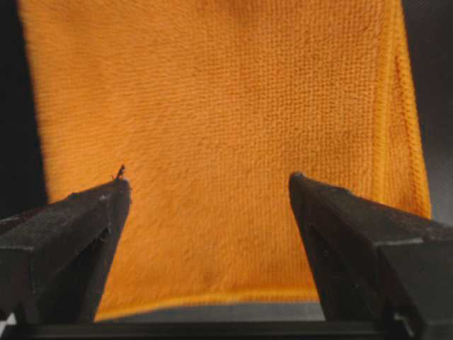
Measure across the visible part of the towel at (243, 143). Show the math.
True size ≈ 16.2 cm
Opposite edges: (45, 161), (418, 128)
Size in the image = √((418 - 45)² + (161 - 128)²) = 374 px
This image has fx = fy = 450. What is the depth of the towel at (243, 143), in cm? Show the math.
Distance = focal length × true size / size in the image = 450 × 16.2 / 374 = 19.5 cm
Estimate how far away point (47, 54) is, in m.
0.193
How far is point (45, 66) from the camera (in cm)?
19.4
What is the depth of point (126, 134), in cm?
19.6
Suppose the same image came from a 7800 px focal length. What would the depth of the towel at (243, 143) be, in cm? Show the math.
Distance = focal length × true size / size in the image = 7800 × 16.2 / 374 = 337.9 cm
